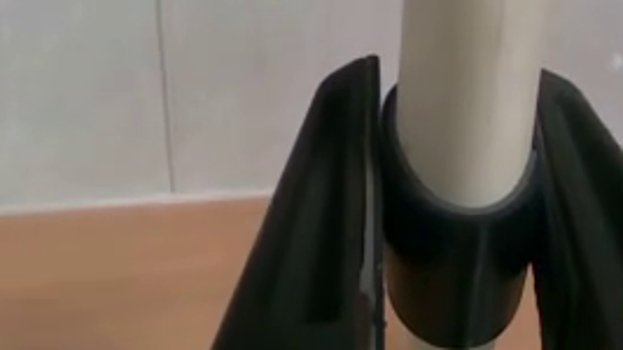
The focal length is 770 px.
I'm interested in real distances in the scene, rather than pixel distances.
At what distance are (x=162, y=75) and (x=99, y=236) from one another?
0.481ft

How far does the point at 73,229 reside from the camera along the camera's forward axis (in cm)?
67.3

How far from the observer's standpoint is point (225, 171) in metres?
0.75

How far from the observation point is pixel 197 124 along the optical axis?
2.336 ft

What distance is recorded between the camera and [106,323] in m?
0.59

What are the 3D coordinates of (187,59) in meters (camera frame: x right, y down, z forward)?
(-0.105, -0.101, 0.669)

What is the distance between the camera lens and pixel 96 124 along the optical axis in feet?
2.29

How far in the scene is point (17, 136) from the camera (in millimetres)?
694

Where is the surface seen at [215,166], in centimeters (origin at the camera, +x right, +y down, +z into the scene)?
(-8.9, -0.9, 74.3)

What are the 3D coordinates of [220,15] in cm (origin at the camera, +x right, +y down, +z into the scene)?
(-7.6, -13.6, 64.7)

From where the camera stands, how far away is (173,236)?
0.67 meters

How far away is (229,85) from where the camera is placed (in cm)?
69.2

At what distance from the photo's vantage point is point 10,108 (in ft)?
2.21
